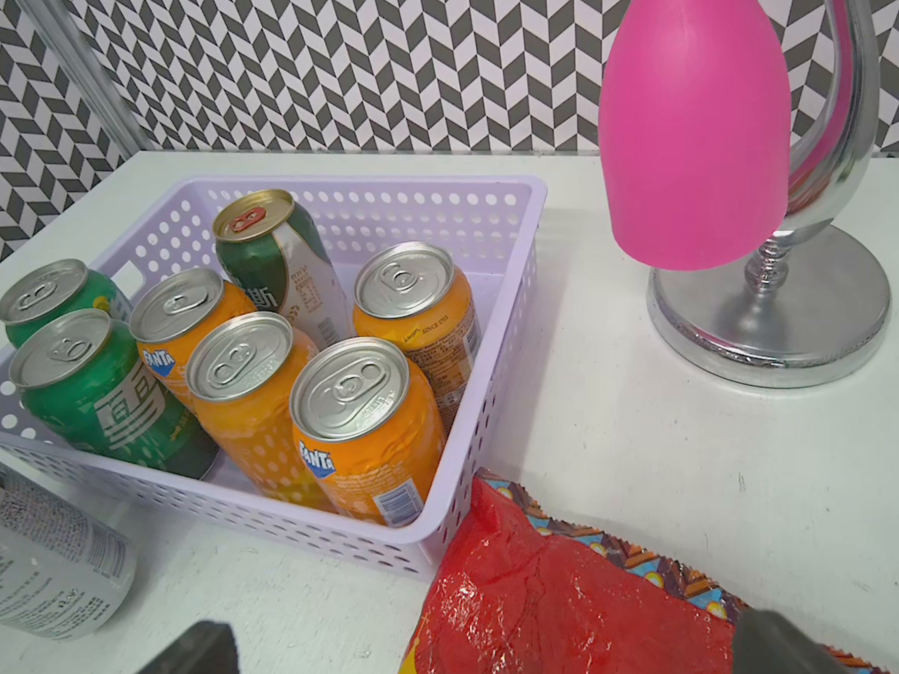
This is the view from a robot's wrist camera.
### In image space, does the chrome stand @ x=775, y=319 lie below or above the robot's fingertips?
In the image, the chrome stand @ x=775, y=319 is above the robot's fingertips.

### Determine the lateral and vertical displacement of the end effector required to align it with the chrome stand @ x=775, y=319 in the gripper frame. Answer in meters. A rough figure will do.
In gripper coordinates, pointing the fingers straight at the chrome stand @ x=775, y=319 calls for a shift of 0.20 m to the right and 0.05 m down.

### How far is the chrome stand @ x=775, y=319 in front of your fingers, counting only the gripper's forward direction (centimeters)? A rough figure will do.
About 23 cm.

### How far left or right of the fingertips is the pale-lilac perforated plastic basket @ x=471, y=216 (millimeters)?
It's 15 mm to the right.

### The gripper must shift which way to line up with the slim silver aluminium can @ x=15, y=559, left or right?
Left!

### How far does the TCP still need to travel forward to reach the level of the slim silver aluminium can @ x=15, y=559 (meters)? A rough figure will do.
Roughly 0.11 m ahead of the tips.

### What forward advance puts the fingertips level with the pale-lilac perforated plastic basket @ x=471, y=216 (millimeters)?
The pale-lilac perforated plastic basket @ x=471, y=216: 318 mm.

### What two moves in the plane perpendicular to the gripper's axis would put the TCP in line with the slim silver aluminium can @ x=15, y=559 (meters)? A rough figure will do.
Move the gripper 0.20 m to the left and 0.11 m down.

